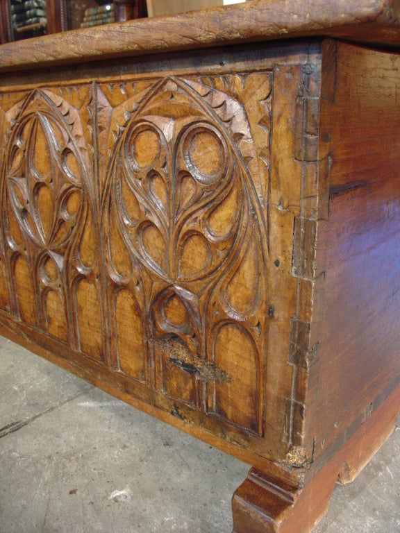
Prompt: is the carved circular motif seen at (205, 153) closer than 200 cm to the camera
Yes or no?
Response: yes

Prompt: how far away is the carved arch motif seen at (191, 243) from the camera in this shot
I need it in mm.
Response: about 995 mm

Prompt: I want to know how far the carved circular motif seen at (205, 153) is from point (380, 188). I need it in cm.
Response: about 22.4 cm

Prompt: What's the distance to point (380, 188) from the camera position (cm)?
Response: about 97.6 cm

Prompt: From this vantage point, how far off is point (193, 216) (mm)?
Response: about 980 mm

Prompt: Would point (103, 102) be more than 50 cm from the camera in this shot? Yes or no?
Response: yes

